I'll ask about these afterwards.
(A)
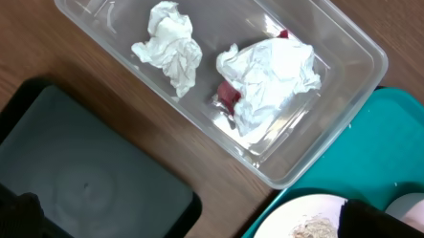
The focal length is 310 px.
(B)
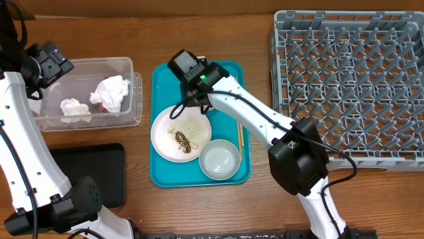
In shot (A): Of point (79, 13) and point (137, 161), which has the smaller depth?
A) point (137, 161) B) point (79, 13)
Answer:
B
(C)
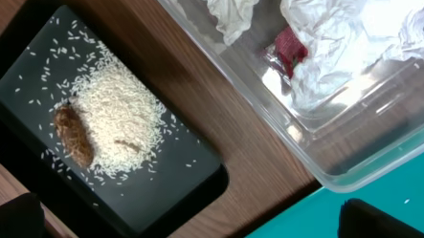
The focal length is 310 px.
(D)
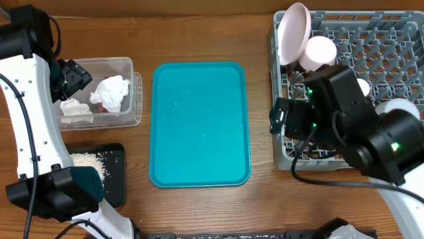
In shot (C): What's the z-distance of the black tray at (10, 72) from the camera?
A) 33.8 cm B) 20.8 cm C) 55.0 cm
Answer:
A
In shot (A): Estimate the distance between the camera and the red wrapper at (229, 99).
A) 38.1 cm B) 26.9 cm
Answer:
A
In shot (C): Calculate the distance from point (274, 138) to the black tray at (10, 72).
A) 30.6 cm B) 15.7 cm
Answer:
A
